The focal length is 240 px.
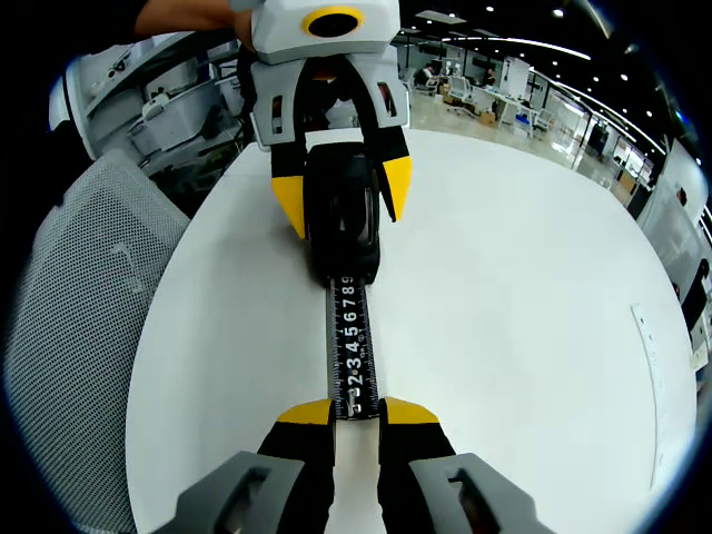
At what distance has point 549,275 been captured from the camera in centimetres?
16.9

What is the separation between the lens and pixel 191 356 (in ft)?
0.448

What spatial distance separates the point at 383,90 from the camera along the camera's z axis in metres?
0.114

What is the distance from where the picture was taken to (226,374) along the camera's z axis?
0.429 ft

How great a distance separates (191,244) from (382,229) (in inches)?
7.89

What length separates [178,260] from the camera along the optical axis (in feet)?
0.633

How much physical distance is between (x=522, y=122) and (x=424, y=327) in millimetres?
4527

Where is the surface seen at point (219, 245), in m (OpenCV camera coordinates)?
(-0.137, -0.037, 0.200)

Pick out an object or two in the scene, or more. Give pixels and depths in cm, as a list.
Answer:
- case (343, 217): 14.2 cm

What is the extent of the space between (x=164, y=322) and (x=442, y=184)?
32.2 centimetres

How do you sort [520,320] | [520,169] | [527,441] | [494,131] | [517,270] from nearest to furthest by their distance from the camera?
[527,441], [520,320], [517,270], [520,169], [494,131]

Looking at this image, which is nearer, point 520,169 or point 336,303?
point 336,303

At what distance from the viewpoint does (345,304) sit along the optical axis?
5.81 inches

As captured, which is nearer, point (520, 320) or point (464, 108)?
point (520, 320)

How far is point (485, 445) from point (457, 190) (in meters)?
0.247

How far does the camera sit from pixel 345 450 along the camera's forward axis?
0.350ft

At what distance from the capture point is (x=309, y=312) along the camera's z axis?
0.157 metres

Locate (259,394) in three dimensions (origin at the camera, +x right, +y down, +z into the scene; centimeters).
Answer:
(-6.1, 6.9, 12.5)
